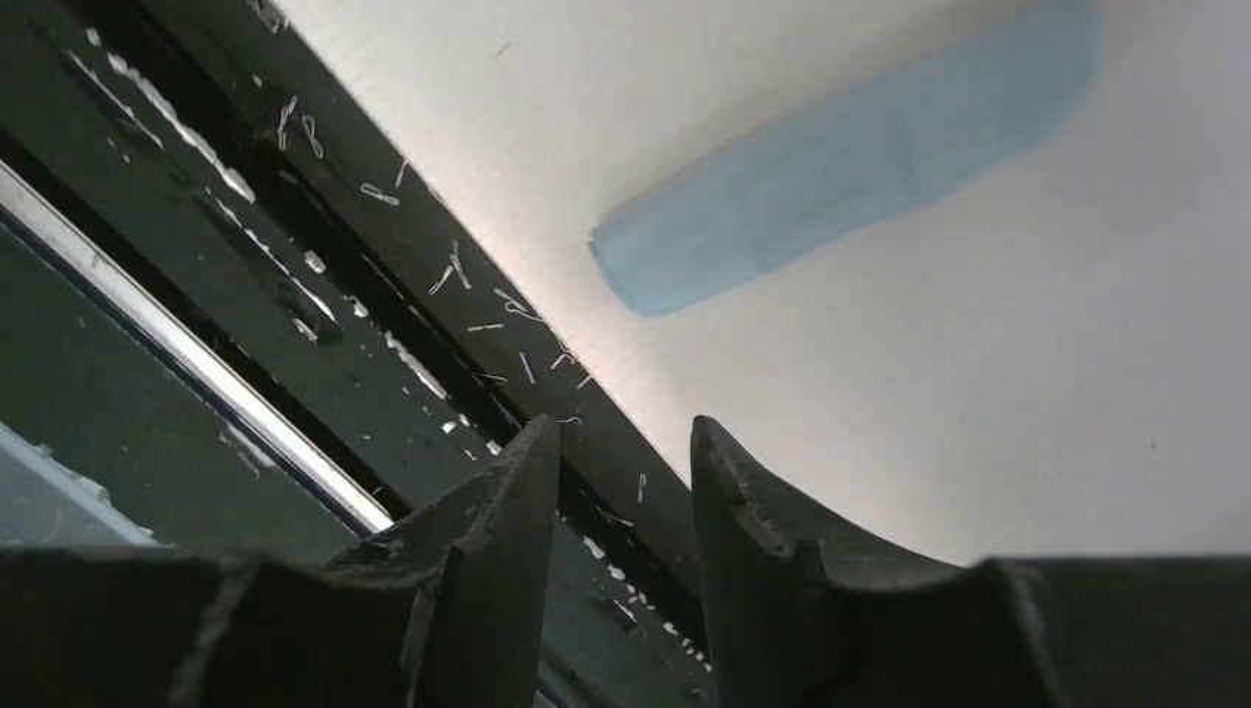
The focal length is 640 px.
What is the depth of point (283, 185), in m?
0.187
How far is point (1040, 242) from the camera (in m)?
0.190
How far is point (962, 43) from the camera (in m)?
0.168
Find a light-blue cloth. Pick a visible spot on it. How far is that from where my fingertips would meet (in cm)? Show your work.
Where the fingertips would meet: at (623, 427), depth ≈ 14.9 cm
Light-blue cloth: at (871, 154), depth ≈ 17.9 cm
Forward = object depth - fingertip depth = 17.9 - 14.9 = 3.0 cm
Right of the fingertips ≈ 7.0 cm
Down from the fingertips ≈ -7.4 cm
Distance = √(forward² + right² + down²) = √(3.0² + 7.0² + (-7.4)²) = 10.6 cm
